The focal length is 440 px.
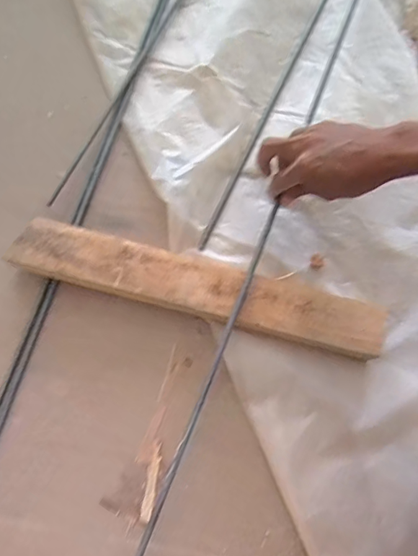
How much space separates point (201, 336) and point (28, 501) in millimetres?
248

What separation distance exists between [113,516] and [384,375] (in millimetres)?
322

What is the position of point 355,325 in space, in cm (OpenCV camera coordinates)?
(15.3, 5.1, 45.9)

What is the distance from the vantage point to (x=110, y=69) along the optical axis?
573mm

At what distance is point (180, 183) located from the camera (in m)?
0.51

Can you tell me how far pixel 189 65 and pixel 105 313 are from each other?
1.088ft

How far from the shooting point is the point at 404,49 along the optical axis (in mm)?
584

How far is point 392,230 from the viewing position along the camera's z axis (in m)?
0.51

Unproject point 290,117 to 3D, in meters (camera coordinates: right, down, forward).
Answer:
(0.102, -0.201, 0.552)

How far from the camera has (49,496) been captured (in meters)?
0.45

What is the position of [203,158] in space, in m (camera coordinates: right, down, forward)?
(-0.006, -0.142, 0.521)

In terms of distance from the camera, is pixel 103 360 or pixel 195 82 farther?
pixel 195 82

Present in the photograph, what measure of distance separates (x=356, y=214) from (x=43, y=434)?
0.43 m

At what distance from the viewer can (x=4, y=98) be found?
0.57 meters

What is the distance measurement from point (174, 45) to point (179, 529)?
0.58 metres

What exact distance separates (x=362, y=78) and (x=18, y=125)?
43.8 centimetres

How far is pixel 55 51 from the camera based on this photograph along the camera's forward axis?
0.59 metres

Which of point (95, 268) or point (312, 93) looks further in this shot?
point (312, 93)

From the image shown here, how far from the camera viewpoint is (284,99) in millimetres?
566

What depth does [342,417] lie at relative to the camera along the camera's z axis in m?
0.45

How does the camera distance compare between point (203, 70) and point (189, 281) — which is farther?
point (203, 70)
